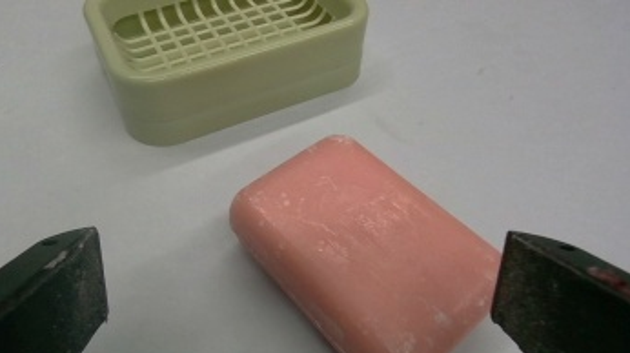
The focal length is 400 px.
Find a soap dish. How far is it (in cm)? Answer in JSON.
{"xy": [212, 62], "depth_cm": 15.8}
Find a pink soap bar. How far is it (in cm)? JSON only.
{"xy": [383, 268], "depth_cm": 11.4}
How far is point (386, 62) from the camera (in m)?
0.210
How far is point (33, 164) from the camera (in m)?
0.172
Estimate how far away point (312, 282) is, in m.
0.114
